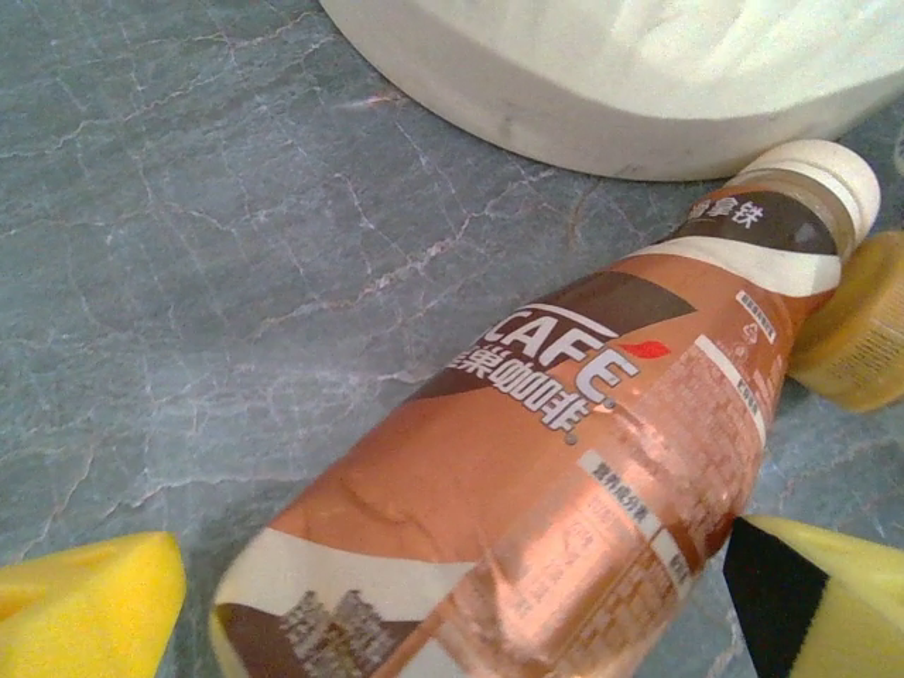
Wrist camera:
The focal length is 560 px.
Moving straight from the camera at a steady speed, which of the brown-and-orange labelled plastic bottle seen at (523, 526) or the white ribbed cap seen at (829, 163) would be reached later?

The white ribbed cap.

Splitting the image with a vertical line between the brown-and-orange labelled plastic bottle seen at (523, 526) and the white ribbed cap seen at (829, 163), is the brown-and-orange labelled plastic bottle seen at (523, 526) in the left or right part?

Left.

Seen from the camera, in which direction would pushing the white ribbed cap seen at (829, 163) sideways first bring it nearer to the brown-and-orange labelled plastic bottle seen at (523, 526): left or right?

Left.

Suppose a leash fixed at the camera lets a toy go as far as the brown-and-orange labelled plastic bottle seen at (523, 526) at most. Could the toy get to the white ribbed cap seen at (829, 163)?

No.

